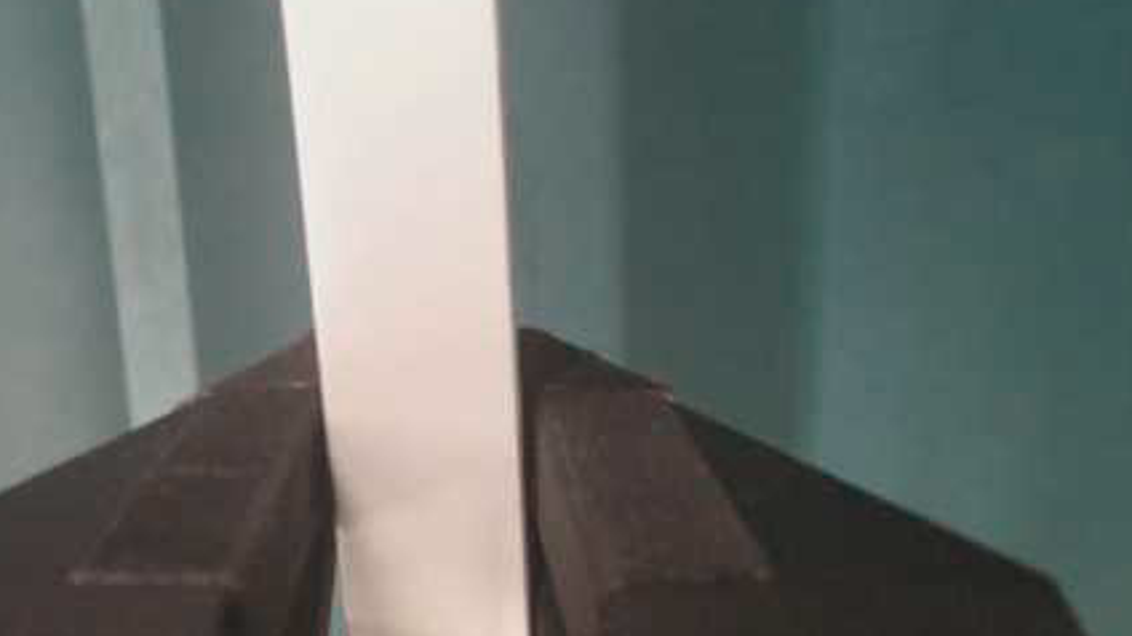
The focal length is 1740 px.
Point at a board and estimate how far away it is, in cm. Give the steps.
Position in the image: (372, 25)
Edges: (308, 253), (508, 242)
Size in the image = √((508 − 308)² + (253 − 242)²) = 200 px
Actual size ≈ 1.4 cm
Distance = focal length × actual size ÷ size in the image = 1740 × 1.4 ÷ 200 = 12.2 cm
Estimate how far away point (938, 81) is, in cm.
26.9
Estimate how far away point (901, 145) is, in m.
0.273
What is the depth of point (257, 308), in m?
0.284
